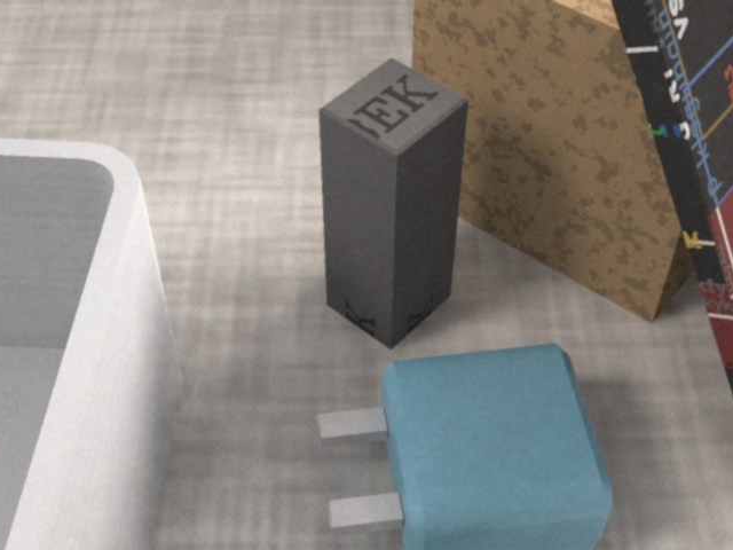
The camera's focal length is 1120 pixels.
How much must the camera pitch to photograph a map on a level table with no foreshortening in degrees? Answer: 41°
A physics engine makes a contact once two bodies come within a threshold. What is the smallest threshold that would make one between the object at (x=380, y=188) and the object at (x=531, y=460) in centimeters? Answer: 1.8 centimeters
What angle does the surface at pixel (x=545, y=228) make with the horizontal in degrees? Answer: 90°
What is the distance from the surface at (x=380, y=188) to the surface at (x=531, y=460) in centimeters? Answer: 6.5 centimeters
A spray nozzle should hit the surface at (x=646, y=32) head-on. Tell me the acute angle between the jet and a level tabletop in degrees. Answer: 1°
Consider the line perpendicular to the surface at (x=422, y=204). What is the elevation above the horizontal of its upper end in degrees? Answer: 0°
